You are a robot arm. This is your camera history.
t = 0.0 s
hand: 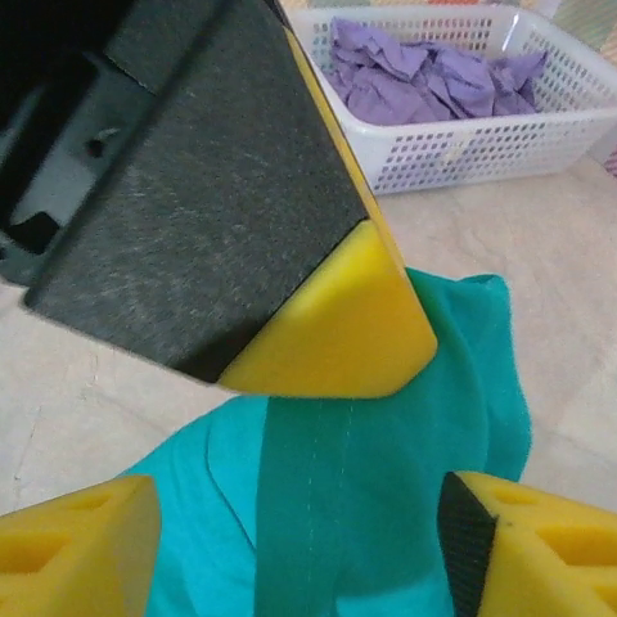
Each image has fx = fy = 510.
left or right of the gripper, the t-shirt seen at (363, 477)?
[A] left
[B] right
B
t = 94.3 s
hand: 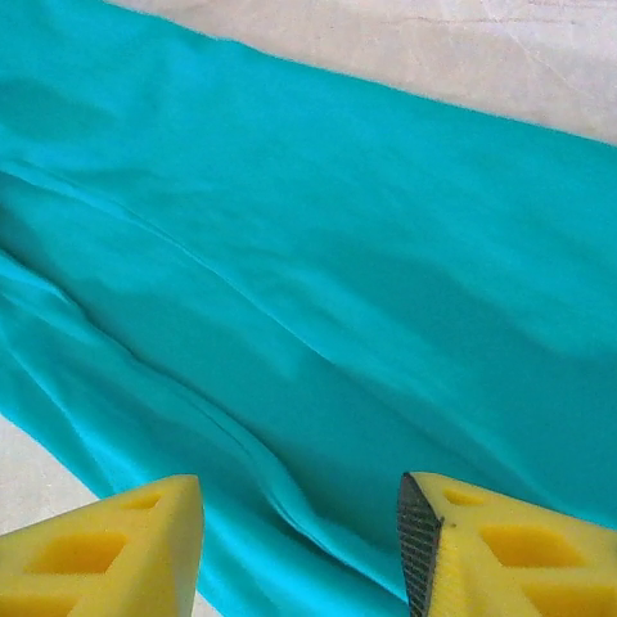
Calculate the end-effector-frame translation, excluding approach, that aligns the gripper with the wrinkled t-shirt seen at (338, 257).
Right: 1.6 centimetres, up: 0.3 centimetres
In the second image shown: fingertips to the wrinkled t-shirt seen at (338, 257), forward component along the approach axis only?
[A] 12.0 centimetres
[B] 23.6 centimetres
A
